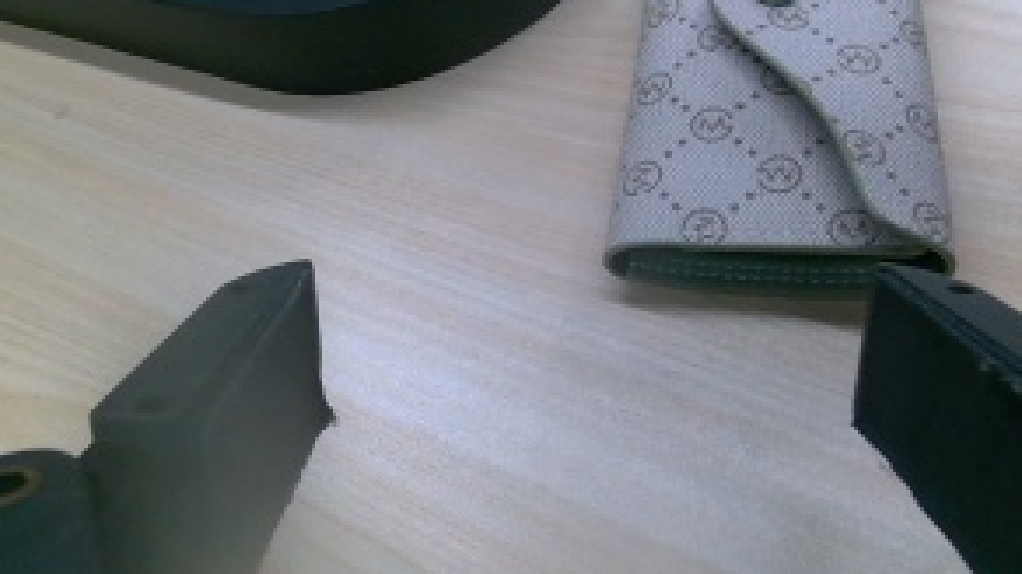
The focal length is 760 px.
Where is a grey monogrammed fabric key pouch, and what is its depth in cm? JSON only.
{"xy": [782, 173], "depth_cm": 14.9}
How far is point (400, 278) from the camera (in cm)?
17.8
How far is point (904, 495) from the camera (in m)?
0.13
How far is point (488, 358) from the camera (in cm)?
16.3
